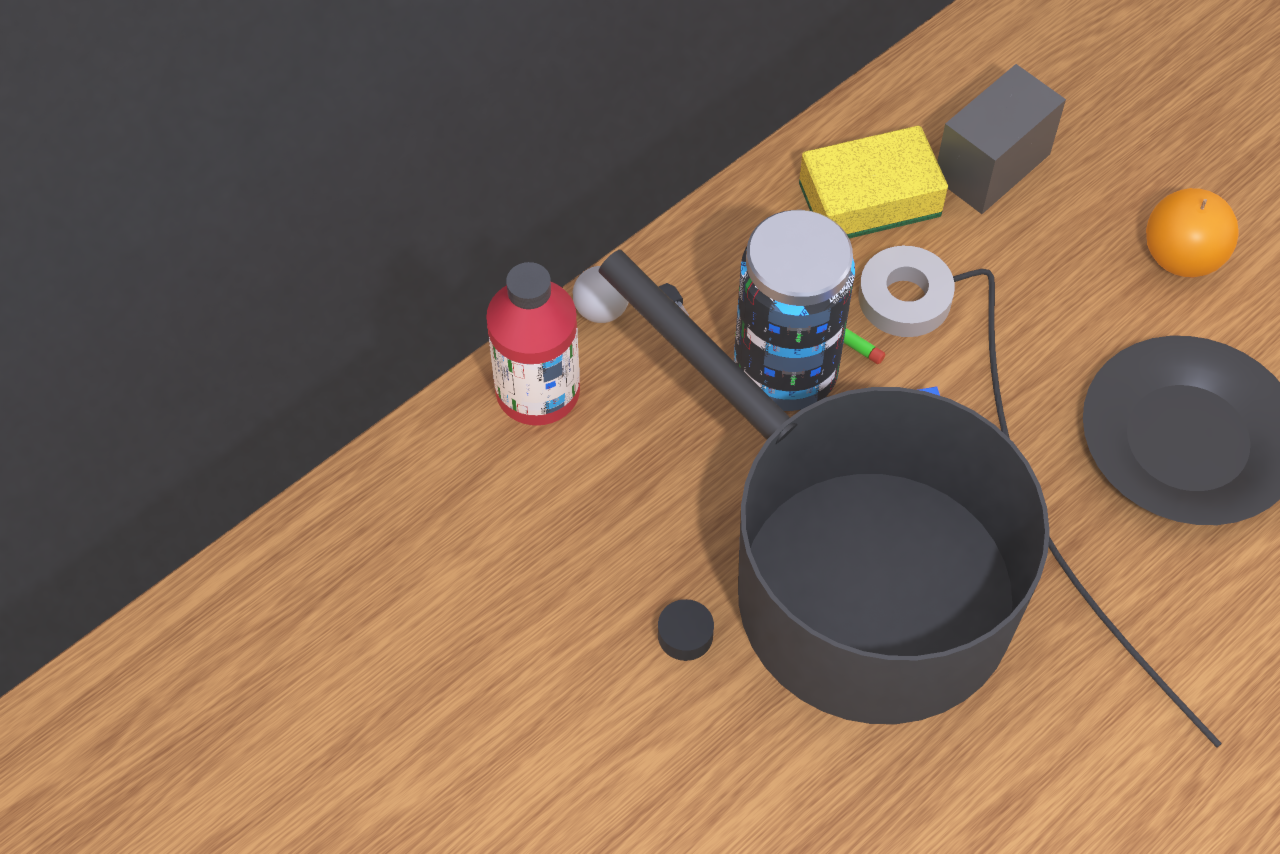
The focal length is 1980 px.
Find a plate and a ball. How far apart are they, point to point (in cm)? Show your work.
Plate: pixel (1187, 429), depth ~ 144.9 cm
Ball: pixel (597, 297), depth ~ 146.6 cm
Gap across the image ~ 44.2 cm
Depth gap = 146.6 - 144.9 = 1.7 cm
Straight-line distance = sqrt(gap across the image**2 + depth gap**2) = sqrt(44.2**2 + 1.7**2) = 44.2 cm
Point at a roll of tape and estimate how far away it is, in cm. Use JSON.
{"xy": [897, 310], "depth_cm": 148.3}
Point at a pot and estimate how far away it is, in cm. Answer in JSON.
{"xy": [871, 535], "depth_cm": 140.5}
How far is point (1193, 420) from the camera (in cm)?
145.2
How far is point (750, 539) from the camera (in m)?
1.386
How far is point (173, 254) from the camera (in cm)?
163.4
